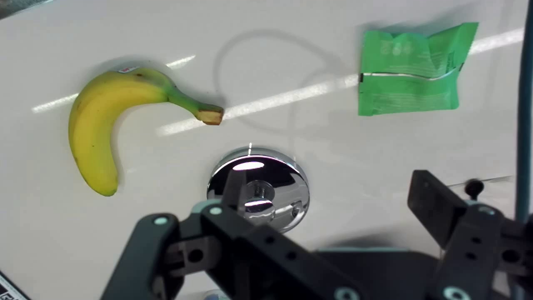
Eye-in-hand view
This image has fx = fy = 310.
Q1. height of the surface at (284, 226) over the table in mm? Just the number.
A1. 15

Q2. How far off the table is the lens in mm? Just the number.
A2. 318

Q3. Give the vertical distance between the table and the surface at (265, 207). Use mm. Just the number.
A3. 25

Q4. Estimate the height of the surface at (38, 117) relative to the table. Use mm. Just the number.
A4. 0

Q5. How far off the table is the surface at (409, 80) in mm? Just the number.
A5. 17

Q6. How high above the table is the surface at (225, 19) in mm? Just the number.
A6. 0

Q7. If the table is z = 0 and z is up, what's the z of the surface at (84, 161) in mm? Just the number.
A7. 34

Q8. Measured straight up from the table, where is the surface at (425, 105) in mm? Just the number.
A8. 19

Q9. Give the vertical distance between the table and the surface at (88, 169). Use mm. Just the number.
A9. 34

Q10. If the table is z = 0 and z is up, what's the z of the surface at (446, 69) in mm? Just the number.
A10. 27

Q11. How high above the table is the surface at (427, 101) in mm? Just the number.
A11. 20

